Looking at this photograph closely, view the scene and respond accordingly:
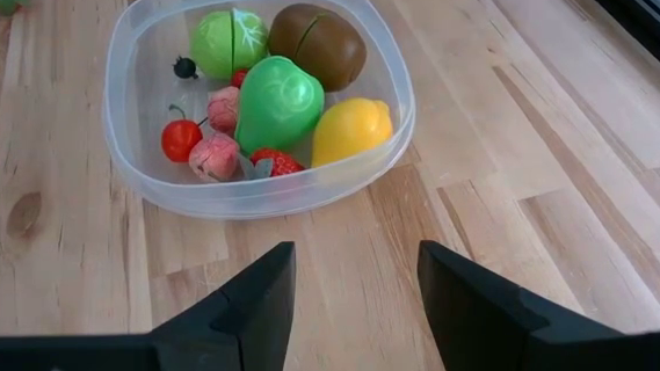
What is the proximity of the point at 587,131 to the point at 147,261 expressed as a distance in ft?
0.99

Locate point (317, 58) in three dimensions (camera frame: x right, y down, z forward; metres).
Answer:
(-0.008, -0.078, 0.233)

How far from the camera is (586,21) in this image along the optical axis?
1.110ft

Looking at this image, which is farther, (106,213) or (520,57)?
(520,57)

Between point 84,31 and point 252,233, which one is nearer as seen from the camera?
point 252,233

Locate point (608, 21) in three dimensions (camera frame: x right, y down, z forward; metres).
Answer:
(0.249, -0.147, 0.340)

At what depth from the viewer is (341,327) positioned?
193 millimetres

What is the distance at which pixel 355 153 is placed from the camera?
21.3 centimetres

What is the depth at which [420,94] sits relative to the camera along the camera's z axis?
28.2 centimetres

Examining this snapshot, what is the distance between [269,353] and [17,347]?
48mm

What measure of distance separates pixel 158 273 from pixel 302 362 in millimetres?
91

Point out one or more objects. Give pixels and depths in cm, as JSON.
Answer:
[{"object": "kiwi", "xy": [319, 43], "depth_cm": 23.2}, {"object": "lemon", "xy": [352, 129], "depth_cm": 21.4}]

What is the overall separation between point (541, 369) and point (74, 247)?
0.23m

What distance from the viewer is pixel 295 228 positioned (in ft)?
0.72

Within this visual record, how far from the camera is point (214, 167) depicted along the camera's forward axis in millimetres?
216

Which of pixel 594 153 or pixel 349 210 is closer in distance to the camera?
pixel 349 210

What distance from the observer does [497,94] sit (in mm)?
286

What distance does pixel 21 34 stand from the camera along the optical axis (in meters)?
0.29
